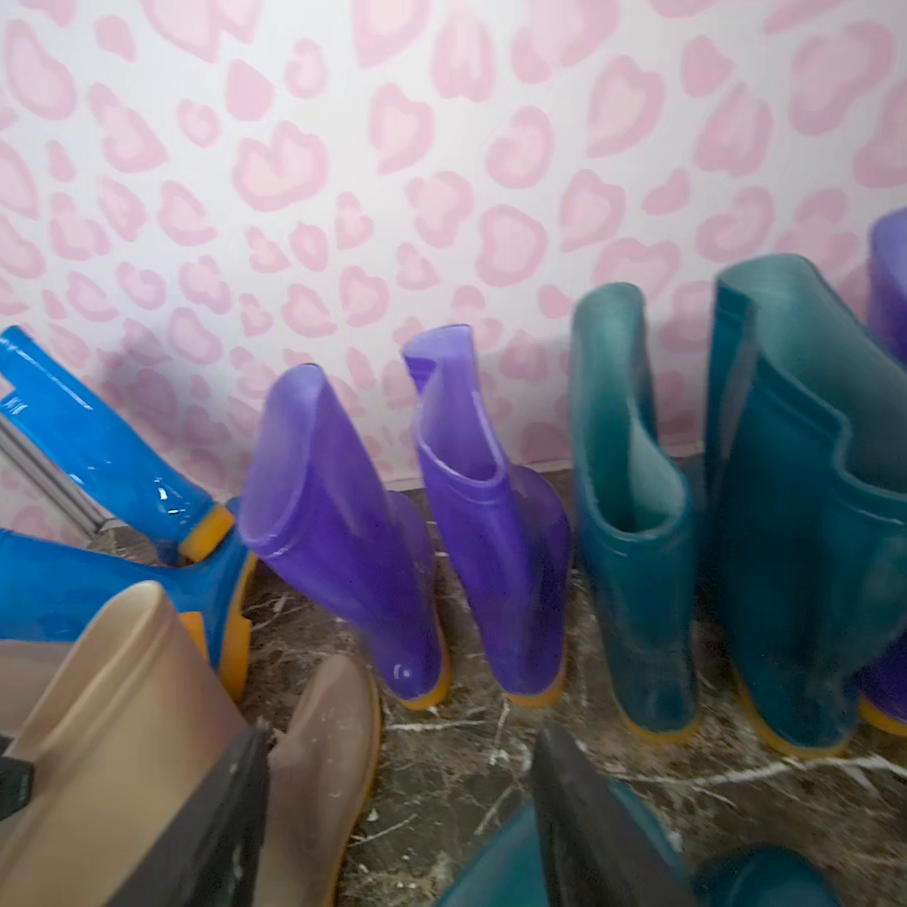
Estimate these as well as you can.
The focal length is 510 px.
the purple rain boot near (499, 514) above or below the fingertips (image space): Above.
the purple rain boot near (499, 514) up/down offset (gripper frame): 4.8cm down.
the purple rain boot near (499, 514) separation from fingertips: 16.9cm.
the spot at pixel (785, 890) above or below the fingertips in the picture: Below.
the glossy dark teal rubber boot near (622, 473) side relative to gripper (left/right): Right.
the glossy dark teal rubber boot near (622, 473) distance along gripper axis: 14.0cm.
